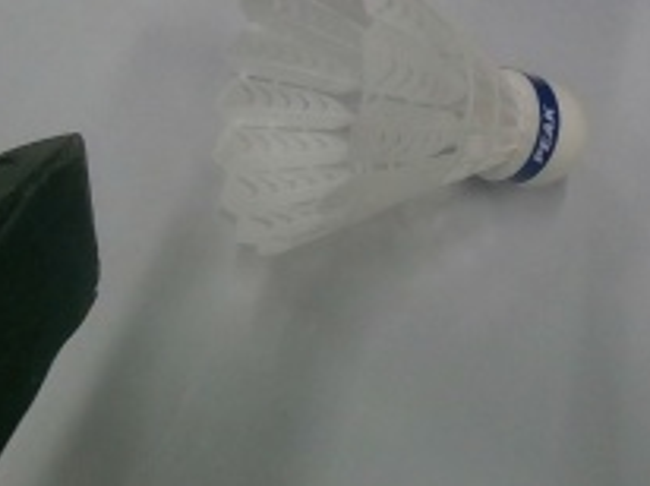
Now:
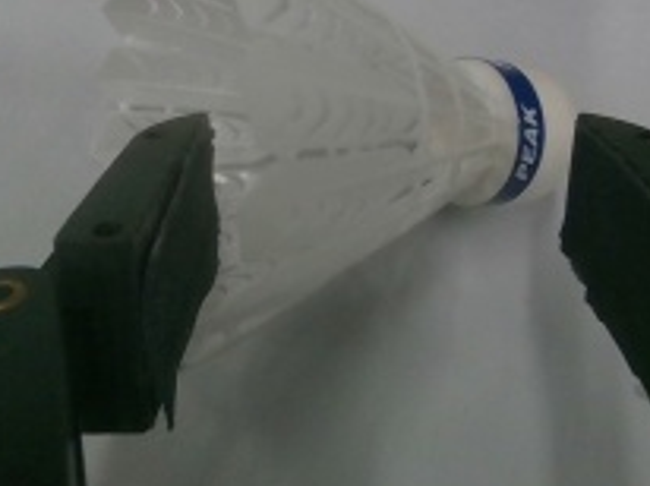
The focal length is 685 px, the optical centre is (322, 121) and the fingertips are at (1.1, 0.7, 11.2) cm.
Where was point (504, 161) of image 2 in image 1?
[526, 145]
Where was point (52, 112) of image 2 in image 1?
[190, 74]
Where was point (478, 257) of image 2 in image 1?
[500, 223]
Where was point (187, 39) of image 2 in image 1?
[297, 31]
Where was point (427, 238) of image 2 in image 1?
[461, 203]
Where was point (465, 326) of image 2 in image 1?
[484, 272]
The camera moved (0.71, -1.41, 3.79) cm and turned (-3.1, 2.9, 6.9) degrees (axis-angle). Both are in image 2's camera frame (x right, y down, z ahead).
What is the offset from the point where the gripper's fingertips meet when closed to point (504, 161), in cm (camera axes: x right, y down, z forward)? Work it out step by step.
Match in image 1: (526, 145)
Lens distortion: small
Corrected for the turn = (526, 145) rotated by (3.1, -2.9, -6.9) degrees = (488, 86)
Parallax in y = 86 − 161 = -75 px
Pixels from centre = 86 − 121 = -35 px
Depth = (focal length × move down − pixels from centre × move ahead) / parallax = (685 × (-1.41) − (-35) × 3.79) / (-75) = (-965.85 − (-132.65)) / (-75) = -833.2 / (-75) = 11.1 cm
Right of the camera = (x − centre x) × depth / focal length = (504 − 322) × 11.1 / 685 = 2.9 cm
Down from the camera = (y − centre y) × depth / focal length = (161 − 121) × 11.1 / 685 = 0.6 cm
From the fingertips = (right, down, depth) − fingertips = (2.9, 0.6, 11.1) − (1.1, 0.7, 11.2) = (1.8, -0.1, -0.1) cm
Would the fingertips close on that exact spot? yes
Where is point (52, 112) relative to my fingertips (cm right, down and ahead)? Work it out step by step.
Match in image 1: (190, 74)
Lens distortion: small
Corrected for the turn = (190, 74) rotated by (3.1, -2.9, -6.9) degrees = (146, 55)
Parallax in x = 146 − 52 = 94 px
Pixels from centre = 146 − 322 = -176 px
Depth = (focal length × move right − pixels from centre × move ahead) / parallax = (685 × 0.71 − (-176) × 3.79) / 94 = (486.35 − (-667.04)) / 94 = 1153.39 / 94 = 12.3 cm
Right of the camera = (x − centre x) × depth / focal length = (52 − 322) × 12.3 / 685 = -4.8 cm
Down from the camera = (y − centre y) × depth / focal length = (112 − 121) × 12.3 / 685 = -0.2 cm
From the fingertips = (right, down, depth) − fingertips = (-4.8, -0.2, 12.3) − (1.1, 0.7, 11.2) = (-5.9, -0.9, 1.1) cm
Would the fingertips close on that exact spot? no
